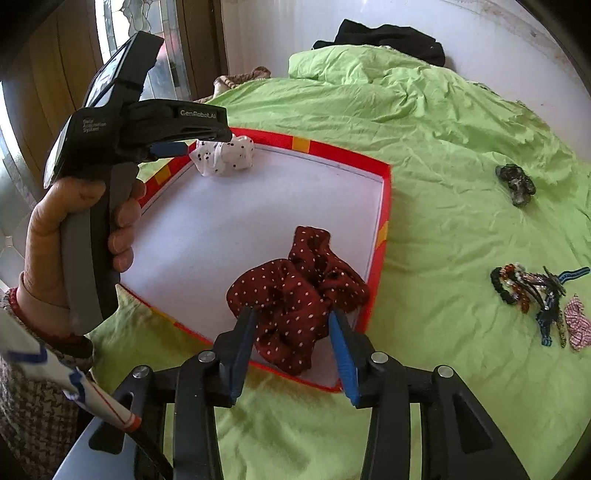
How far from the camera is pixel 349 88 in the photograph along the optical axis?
39.2 cm

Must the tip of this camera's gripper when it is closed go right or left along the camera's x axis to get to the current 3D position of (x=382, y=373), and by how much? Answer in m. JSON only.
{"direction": "right", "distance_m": 0.031}

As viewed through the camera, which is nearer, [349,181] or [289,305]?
[289,305]

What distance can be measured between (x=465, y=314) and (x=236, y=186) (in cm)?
28.2

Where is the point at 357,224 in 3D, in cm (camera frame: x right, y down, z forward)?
(6.7, -3.1, 22.2)

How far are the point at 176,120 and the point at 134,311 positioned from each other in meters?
0.16

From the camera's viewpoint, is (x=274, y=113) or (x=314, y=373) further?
(x=274, y=113)

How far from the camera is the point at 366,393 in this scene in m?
0.06

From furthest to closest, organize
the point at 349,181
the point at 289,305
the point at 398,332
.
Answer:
1. the point at 349,181
2. the point at 398,332
3. the point at 289,305

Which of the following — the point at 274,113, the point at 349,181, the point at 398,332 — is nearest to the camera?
the point at 398,332

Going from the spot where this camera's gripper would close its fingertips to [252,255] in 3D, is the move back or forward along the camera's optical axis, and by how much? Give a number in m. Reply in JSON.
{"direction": "forward", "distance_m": 0.066}

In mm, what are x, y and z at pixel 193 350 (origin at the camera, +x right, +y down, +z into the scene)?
(-71, 70, 145)

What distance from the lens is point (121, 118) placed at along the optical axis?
0.08 meters

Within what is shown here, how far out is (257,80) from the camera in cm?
46.6

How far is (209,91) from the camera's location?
2.762ft

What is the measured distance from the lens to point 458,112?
1.074 feet

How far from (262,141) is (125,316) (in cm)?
28.2

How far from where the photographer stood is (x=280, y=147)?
29.8cm

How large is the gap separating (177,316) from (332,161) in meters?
0.26

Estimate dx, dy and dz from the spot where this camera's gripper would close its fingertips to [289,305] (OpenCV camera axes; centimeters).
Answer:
(-0.2, -0.5, 1.0)

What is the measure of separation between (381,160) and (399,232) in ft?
0.50

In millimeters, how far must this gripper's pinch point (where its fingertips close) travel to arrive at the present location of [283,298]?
18

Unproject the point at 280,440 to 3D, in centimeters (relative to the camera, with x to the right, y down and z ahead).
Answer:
(-0.7, 11.8, 10.9)

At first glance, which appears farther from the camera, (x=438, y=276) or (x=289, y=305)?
(x=438, y=276)

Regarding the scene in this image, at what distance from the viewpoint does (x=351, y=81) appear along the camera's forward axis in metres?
0.44

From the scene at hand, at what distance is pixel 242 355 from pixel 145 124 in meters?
0.14

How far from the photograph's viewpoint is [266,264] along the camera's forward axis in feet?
0.52
